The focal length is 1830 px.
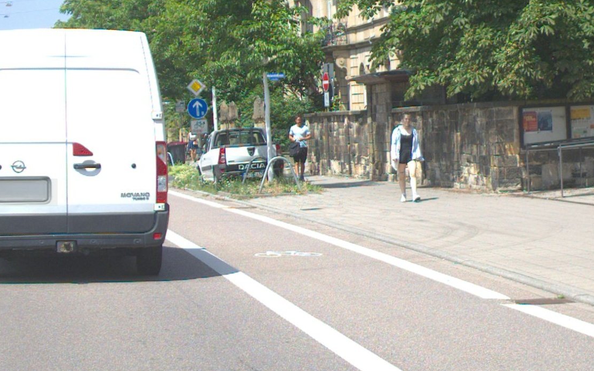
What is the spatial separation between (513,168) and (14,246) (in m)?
17.9

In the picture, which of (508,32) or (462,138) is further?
(462,138)

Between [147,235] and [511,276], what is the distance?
140 inches

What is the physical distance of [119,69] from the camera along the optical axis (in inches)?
691

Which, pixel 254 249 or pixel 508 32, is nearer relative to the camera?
pixel 254 249

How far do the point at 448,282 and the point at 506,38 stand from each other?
16959 mm

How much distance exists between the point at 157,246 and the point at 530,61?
15948 millimetres

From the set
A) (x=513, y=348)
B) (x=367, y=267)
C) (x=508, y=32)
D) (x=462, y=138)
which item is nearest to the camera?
(x=513, y=348)

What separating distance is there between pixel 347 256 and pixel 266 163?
24265mm

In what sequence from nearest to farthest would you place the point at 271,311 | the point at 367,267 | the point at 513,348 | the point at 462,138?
1. the point at 513,348
2. the point at 271,311
3. the point at 367,267
4. the point at 462,138

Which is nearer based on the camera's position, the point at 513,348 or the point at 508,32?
the point at 513,348

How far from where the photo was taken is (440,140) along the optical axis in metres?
40.3

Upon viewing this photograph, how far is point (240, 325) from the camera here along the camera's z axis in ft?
45.0

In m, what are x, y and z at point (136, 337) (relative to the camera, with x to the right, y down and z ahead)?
(-1.16, 1.09, 13.25)

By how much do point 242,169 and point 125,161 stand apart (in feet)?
84.1

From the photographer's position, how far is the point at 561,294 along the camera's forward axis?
16.1 meters

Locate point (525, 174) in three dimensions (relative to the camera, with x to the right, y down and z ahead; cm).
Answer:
(428, -21, 3423)

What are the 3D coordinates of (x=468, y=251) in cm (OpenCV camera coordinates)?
(191, 74, 2042)

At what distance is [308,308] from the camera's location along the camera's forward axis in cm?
1496

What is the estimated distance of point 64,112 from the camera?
57.2 ft

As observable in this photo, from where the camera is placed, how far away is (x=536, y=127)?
34.3 metres

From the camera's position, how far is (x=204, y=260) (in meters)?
19.8

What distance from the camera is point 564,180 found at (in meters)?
34.4
